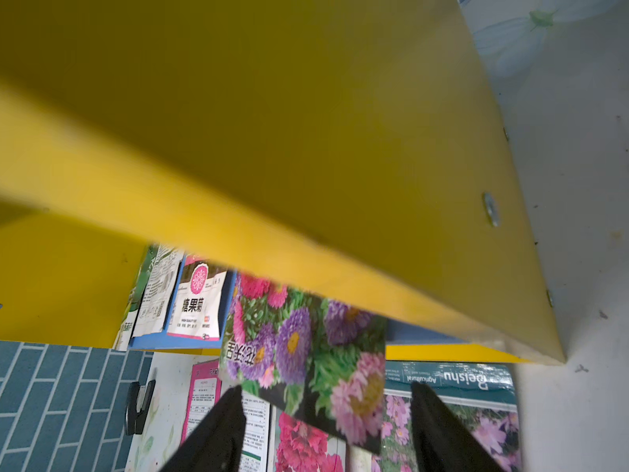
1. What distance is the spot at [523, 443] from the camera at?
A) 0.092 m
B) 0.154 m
B)
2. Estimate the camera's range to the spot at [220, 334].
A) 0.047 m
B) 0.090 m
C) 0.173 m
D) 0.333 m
C)
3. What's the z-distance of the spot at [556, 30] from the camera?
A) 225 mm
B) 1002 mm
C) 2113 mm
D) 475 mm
A)
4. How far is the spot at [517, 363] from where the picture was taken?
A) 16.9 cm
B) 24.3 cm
A)
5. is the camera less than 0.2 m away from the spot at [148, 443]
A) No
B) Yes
A)
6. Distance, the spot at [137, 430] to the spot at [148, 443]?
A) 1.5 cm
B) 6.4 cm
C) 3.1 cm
B)
